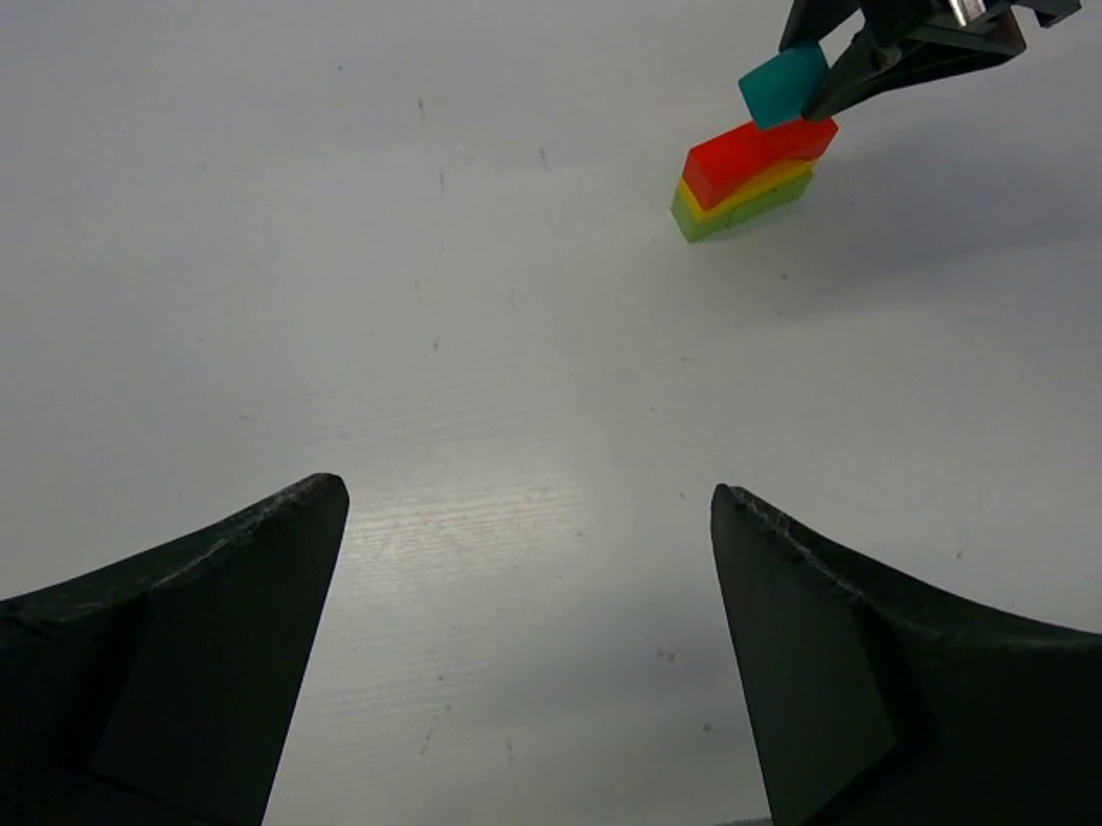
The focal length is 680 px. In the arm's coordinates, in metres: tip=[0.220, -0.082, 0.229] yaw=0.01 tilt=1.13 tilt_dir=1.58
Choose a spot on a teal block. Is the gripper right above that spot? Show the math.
Teal block: at (786, 81)
Spot straight below the gripper: (547, 552)
Error right in the image ≈ 0.105 m
Error up in the image ≈ 0.191 m
Image right, in the arm's axes = (cos(yaw), sin(yaw)) = (cos(0.01), sin(0.01)) = (1.000, 0.010)
Image up, in the arm's axes = (-sin(yaw), cos(yaw)) = (-0.010, 1.000)
Move = error right × image right + error up × image up = 0.105 × (1.000, 0.010) + 0.191 × (-0.010, 1.000) = (0.103, 0.192) m
New position = tip + move = (0.220, -0.082) + (0.103, 0.192) = (0.323, 0.110) m
Distance to move = √(0.103² + 0.192²) = 0.218 m
Lined up (within 0.02 m)? 0.218 ≥ 0.02, so no
